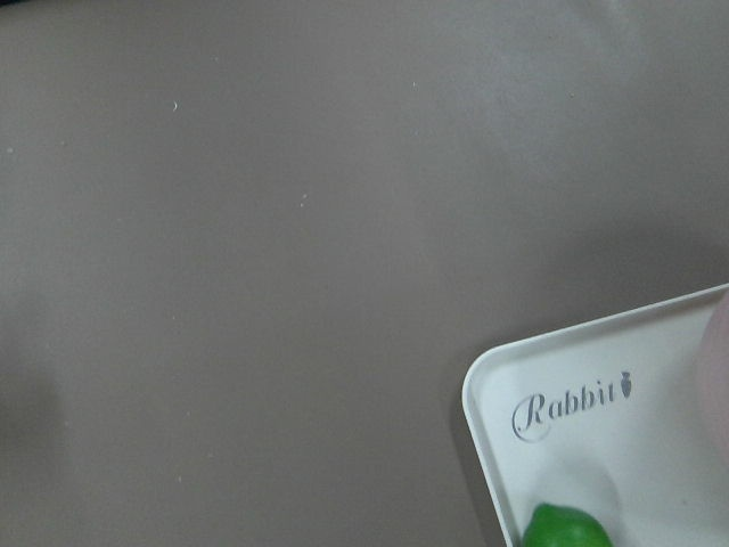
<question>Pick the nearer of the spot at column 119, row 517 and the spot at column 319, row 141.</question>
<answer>spot at column 119, row 517</answer>
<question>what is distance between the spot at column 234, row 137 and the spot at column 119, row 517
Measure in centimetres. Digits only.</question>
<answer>26.3</answer>
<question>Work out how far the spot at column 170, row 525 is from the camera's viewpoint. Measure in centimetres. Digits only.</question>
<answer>31.3</answer>
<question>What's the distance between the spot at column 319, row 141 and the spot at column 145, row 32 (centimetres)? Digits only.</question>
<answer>16.9</answer>
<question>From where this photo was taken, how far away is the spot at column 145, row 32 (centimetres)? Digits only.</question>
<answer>41.6</answer>
